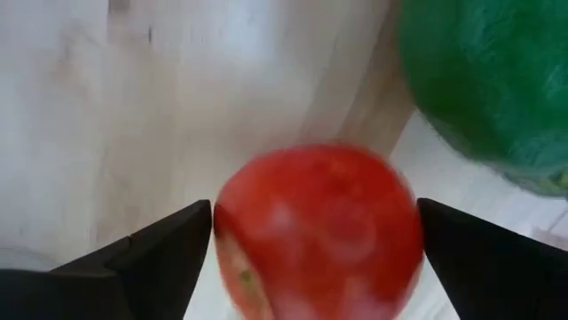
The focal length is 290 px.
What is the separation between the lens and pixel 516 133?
74mm

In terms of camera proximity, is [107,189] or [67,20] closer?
[67,20]

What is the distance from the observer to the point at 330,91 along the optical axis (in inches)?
4.96

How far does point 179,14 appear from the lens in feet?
0.38

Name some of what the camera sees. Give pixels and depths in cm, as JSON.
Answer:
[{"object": "small red-orange fruit", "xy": [319, 233], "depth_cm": 8.2}]

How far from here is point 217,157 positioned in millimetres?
141

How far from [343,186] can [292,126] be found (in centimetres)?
5.5

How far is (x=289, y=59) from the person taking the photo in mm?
121

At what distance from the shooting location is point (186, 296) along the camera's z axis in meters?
0.09

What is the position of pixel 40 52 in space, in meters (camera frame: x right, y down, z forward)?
(-0.107, -0.048, 0.123)

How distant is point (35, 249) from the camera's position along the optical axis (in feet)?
0.55

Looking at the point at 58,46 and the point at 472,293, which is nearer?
the point at 472,293

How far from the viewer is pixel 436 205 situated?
9.7 centimetres

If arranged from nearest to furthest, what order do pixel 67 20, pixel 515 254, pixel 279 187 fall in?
pixel 515 254, pixel 279 187, pixel 67 20

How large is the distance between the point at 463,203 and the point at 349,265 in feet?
0.32

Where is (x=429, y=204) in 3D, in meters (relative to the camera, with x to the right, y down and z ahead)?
(0.050, 0.014, 0.099)

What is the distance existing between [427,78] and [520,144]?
1.17 inches

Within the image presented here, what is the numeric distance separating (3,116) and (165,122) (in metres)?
0.08
